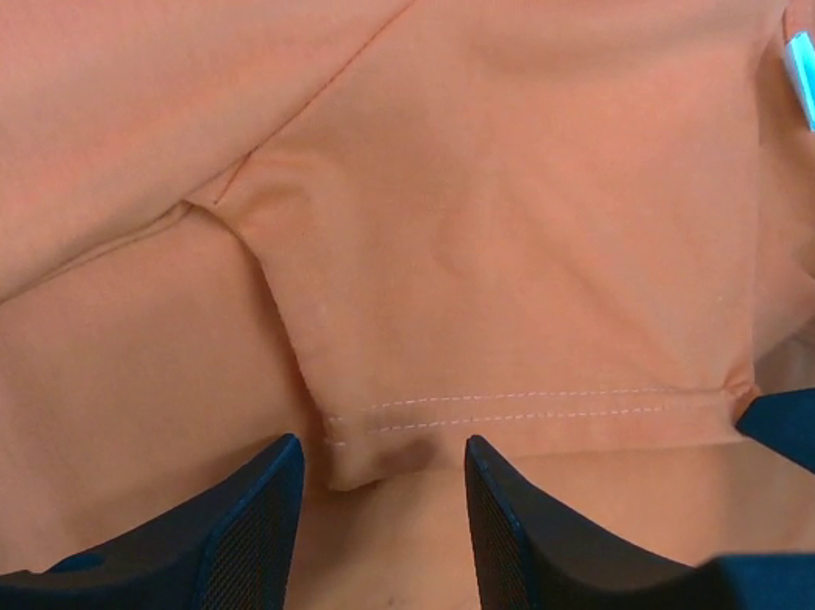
Query: fingers to the cloth at (386,226) how far
Round it. Don't use digits.
Result: Two inches
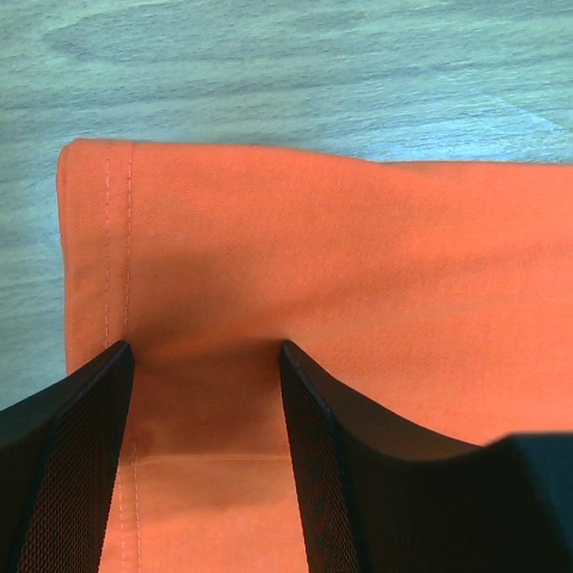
Query: fingers to the cloth at (438,285) how far
Round it. Don't use digits.
Result: Three inches
